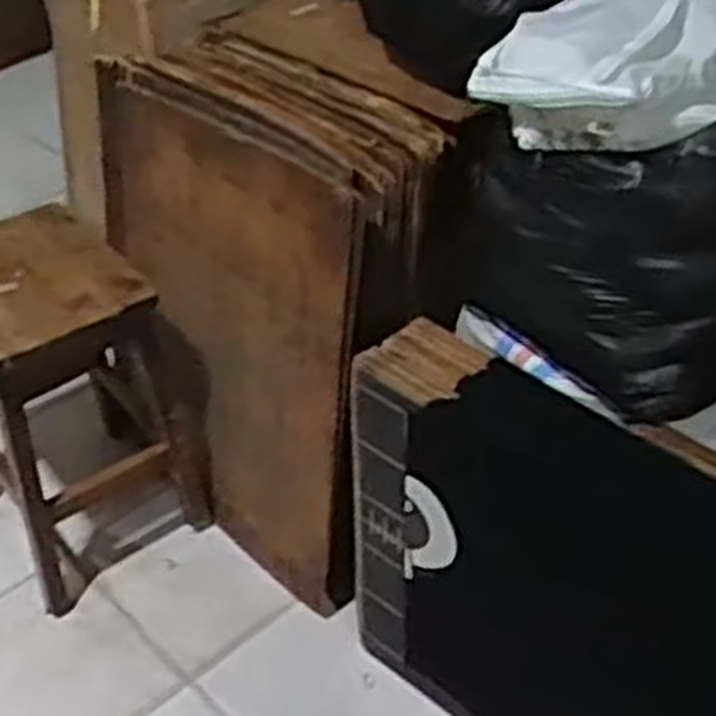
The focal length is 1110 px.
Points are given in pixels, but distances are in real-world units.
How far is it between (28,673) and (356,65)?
3.721 feet

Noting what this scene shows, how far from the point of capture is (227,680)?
182.8 cm

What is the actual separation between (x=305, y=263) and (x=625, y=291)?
521mm

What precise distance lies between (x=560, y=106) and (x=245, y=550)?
1.086 metres

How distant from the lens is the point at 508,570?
4.928 ft

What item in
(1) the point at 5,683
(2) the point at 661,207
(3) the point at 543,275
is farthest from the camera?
(1) the point at 5,683

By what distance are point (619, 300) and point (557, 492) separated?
278mm

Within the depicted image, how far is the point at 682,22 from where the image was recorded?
1245mm

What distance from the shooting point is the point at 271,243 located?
167.7 cm

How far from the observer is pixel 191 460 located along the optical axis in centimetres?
204.0

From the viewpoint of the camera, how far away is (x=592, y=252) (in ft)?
4.175

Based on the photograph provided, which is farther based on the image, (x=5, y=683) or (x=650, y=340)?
(x=5, y=683)

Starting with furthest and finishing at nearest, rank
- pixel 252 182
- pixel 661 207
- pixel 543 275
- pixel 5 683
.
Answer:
pixel 5 683 → pixel 252 182 → pixel 543 275 → pixel 661 207

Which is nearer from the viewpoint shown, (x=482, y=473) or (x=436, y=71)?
(x=482, y=473)

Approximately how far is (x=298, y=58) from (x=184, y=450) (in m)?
0.728

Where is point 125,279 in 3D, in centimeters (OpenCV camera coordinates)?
(-36.9, -12.4, 177.2)

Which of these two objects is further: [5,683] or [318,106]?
[5,683]

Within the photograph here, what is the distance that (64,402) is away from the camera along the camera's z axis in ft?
8.384

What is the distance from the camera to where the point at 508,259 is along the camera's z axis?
1379 millimetres

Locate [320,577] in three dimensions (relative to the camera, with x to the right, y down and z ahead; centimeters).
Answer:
(-6.4, 37.5, 189.7)

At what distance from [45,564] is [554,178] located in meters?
1.186

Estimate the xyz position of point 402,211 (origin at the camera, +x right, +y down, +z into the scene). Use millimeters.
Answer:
(61, -198, 1498)

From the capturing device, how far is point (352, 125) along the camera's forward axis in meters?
1.636
